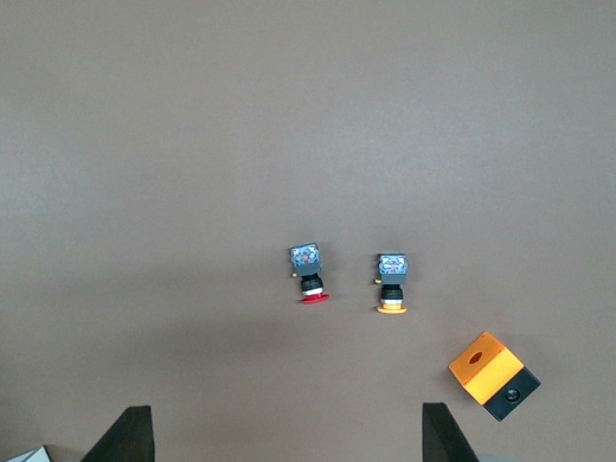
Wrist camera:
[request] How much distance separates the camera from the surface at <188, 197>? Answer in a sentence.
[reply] Along the camera's viewing axis, the surface at <188, 197> is 62.0 cm out.
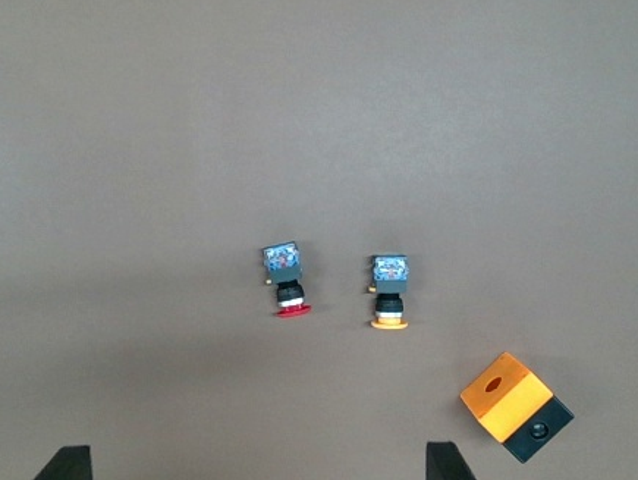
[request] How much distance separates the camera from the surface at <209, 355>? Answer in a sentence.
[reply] Along the camera's viewing axis, the surface at <209, 355> is 62.5 cm out.
